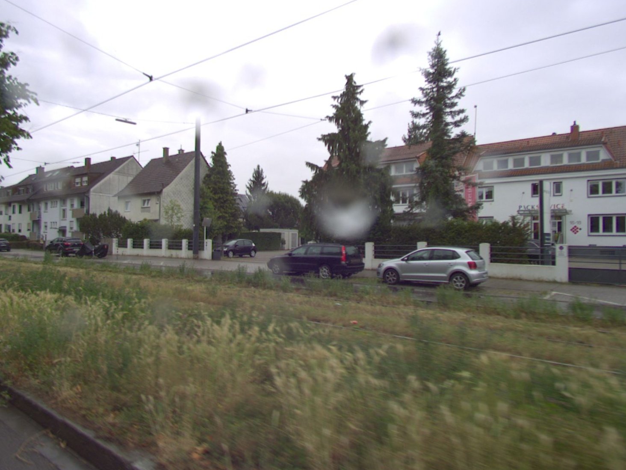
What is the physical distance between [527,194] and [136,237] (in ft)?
117

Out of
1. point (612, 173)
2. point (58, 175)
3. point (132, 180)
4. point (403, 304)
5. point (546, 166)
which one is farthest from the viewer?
point (58, 175)

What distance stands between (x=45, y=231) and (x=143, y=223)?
27626 mm

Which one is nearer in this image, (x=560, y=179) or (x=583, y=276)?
(x=583, y=276)

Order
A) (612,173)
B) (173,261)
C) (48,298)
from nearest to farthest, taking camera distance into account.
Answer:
(48,298) < (173,261) < (612,173)

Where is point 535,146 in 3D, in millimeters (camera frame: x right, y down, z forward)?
(21861, -8486, 44220)

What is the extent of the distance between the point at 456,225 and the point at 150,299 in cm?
1463

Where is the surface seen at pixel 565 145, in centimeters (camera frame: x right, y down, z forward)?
(2337, -810, 4197)

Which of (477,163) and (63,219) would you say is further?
(63,219)

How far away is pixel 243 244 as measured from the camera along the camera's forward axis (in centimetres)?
4962

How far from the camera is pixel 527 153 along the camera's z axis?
137 feet

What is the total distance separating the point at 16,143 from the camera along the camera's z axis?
840cm

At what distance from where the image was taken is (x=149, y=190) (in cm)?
4319

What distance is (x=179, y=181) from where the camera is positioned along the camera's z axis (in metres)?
42.8

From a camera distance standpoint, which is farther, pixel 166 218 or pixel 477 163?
pixel 477 163

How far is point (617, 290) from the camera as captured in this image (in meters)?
16.4

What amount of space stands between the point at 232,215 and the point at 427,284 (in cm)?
3125

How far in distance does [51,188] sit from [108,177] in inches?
534

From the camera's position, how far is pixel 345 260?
1764cm

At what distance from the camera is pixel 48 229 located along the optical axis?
183ft

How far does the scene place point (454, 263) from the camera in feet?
50.0

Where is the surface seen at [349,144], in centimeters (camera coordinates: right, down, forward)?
(204, -503, 2461)

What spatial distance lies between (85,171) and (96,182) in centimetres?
800
